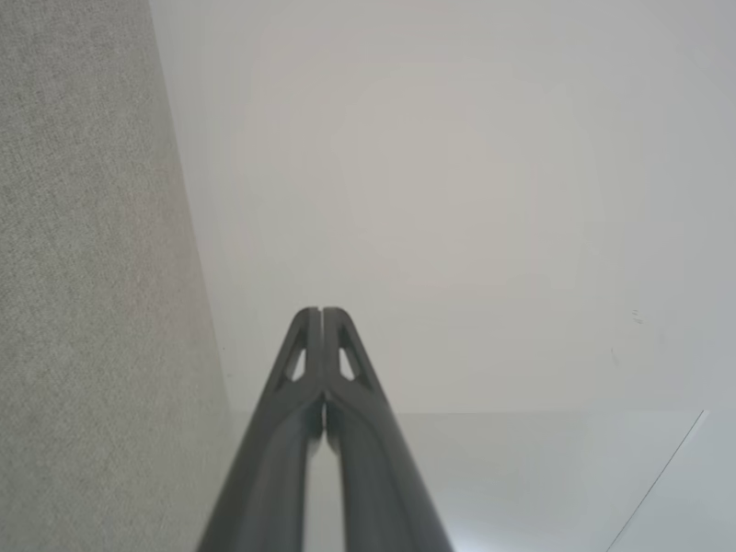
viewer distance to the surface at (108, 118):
248 millimeters
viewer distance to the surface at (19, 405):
182 millimeters
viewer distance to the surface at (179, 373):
372 millimeters
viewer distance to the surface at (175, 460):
362 millimeters
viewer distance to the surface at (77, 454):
225 millimeters
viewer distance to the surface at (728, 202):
527 millimeters
